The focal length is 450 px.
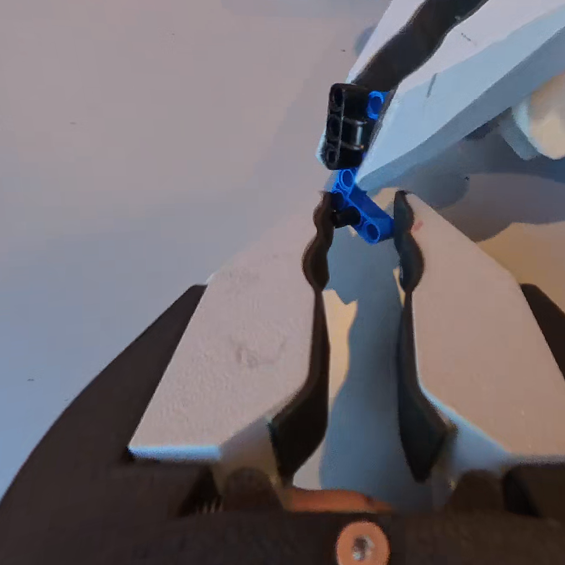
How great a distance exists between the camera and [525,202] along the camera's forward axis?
173mm

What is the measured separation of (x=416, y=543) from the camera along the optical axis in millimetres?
52

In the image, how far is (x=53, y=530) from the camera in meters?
0.065

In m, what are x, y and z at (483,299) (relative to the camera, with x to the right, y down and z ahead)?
(0.041, 0.003, 0.085)

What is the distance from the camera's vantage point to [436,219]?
10.9 centimetres

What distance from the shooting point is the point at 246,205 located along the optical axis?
0.178 metres

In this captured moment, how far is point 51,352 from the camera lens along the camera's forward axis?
0.543 ft

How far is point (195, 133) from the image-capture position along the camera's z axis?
189 mm

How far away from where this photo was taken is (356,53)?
7.83 inches

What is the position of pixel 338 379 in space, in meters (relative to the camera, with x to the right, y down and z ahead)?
(0.022, 0.032, 0.158)

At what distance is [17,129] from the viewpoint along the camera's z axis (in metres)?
0.191

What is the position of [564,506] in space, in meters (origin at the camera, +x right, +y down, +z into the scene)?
(0.037, 0.029, 0.054)
